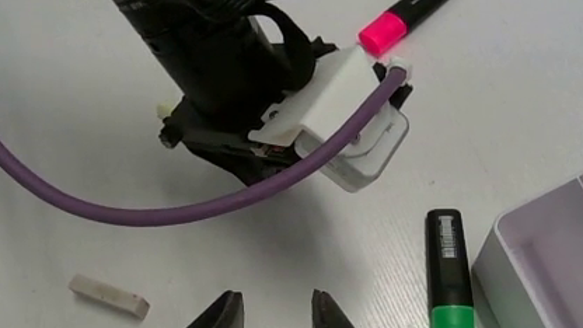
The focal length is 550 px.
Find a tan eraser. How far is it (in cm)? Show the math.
Pixel: (111, 297)
Opposite edges: (71, 281), (147, 310)
Apparent size = √((147 - 71)² + (310 - 281)²) = 81 px
Real size ≈ 5.8 cm
Depth = focal length · real size / apparent size = 550 · 5.8 / 81 = 39.4 cm
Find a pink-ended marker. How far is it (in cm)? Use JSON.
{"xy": [407, 14], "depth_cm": 45.7}
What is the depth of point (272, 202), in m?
0.415
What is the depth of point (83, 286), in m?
0.380
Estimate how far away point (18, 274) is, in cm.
40.8
